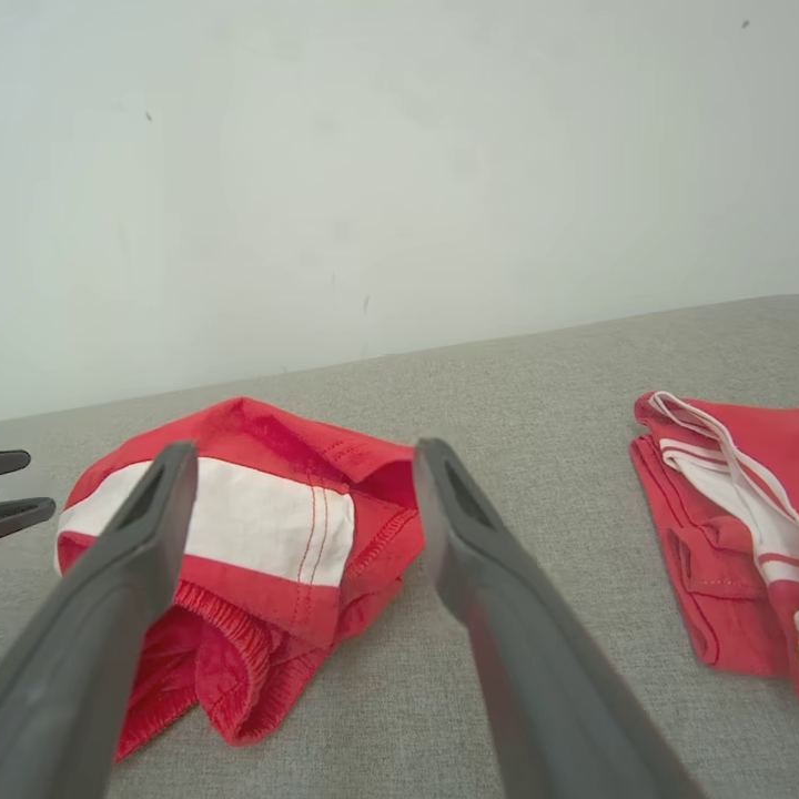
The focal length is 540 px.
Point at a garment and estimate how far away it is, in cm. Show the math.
Location: (248, 523)
Edge pixels: (202, 410), (295, 702)
Size in pixels = sqrt((295 - 202)^2 + (702 - 410)^2) = 306 px
True size: about 12.4 cm
Depth = focal length * true size / size in pixels = 540 * 12.4 / 306 = 21.9 cm
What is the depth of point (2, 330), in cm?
69.4
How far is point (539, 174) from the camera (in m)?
0.53
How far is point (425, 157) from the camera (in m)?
0.53
